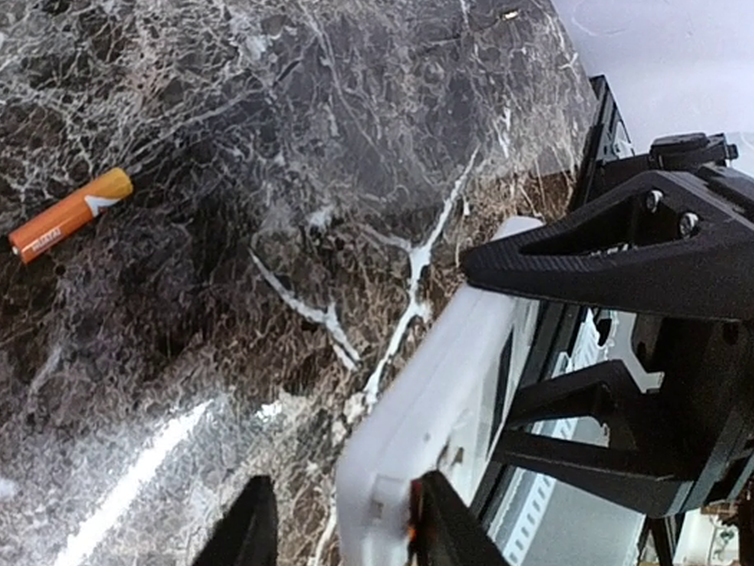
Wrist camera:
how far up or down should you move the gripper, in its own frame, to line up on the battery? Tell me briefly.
3.5 cm up relative to the gripper axis.
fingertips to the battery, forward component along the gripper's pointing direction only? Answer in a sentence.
The battery is 5.3 cm ahead.
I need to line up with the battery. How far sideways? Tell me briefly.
Looks like 9.0 cm left.
